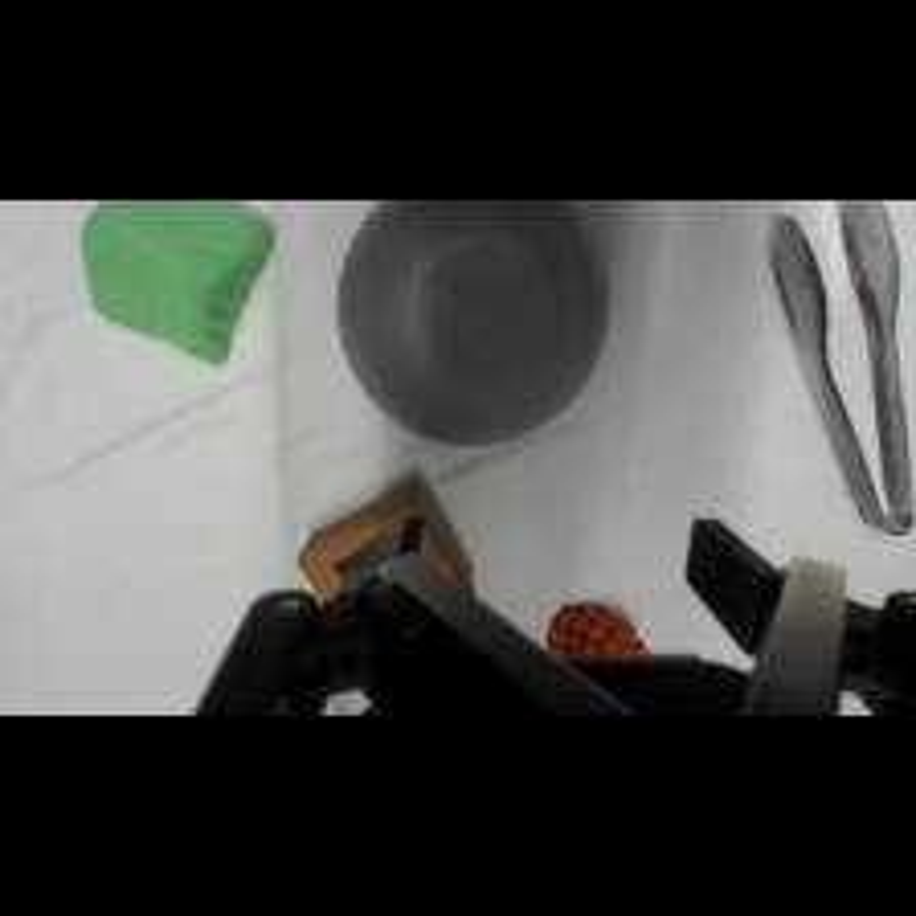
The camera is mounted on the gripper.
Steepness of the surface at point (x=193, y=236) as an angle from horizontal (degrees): 38 deg
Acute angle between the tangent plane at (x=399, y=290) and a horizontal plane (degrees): 20 deg
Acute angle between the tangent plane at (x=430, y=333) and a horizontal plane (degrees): 11 deg
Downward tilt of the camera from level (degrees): 77 deg
